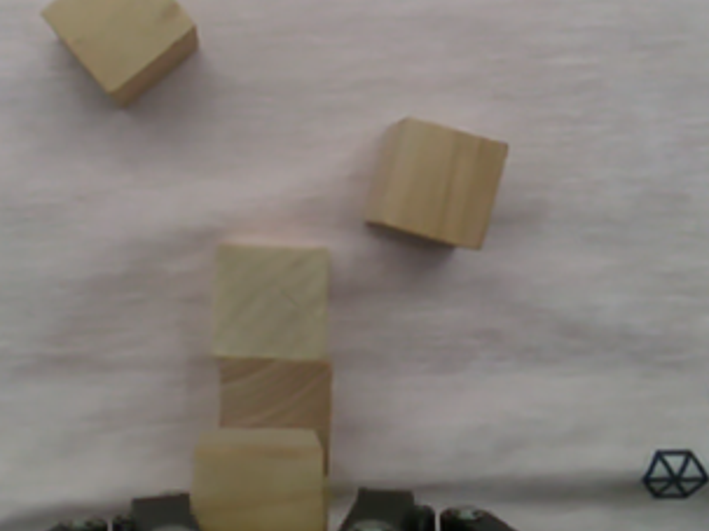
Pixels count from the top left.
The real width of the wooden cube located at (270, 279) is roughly 0.030 m.
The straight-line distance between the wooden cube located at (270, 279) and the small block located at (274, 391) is 0.030 m.
